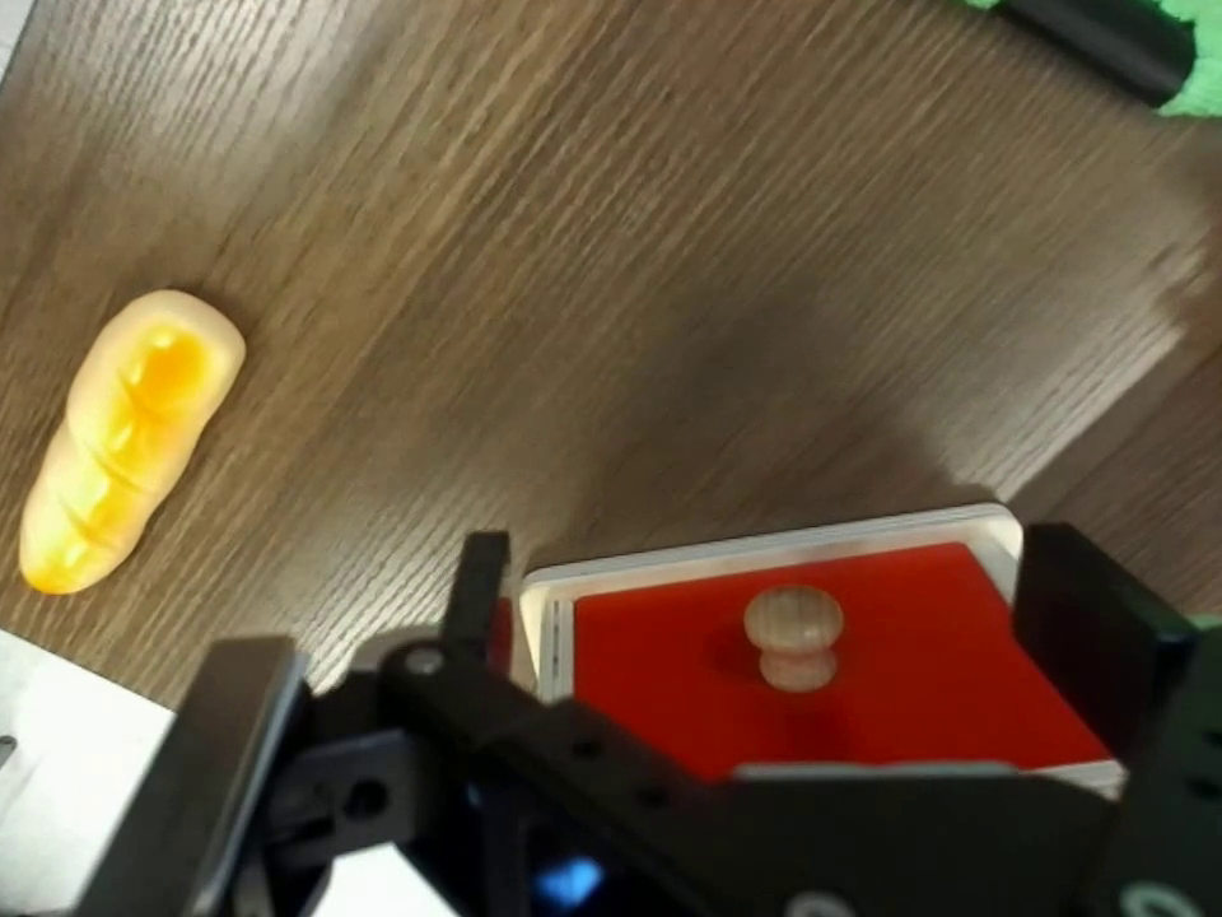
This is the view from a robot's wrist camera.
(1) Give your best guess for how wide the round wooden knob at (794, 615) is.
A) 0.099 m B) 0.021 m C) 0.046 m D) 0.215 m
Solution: B
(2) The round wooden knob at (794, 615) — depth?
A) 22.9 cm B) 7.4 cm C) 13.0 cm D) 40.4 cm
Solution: A
